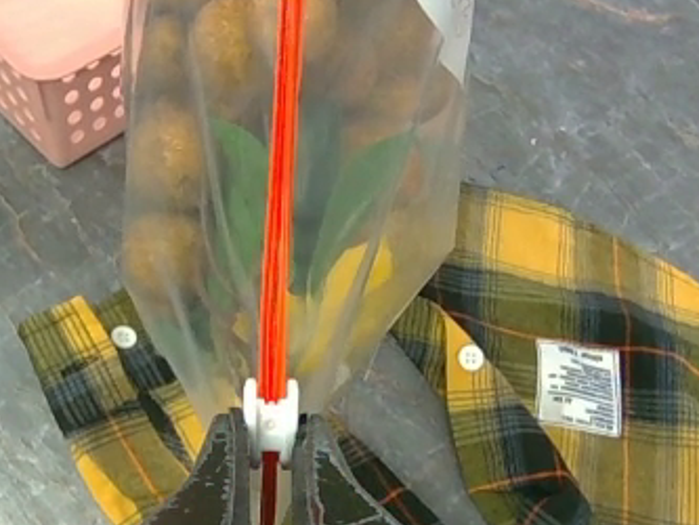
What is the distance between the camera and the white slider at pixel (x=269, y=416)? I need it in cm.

approximately 13.5 cm

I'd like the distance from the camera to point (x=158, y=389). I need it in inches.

approximately 15.0 in

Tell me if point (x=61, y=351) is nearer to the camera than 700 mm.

yes

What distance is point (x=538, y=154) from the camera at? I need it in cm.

approximately 51.6 cm

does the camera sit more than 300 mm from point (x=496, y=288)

yes

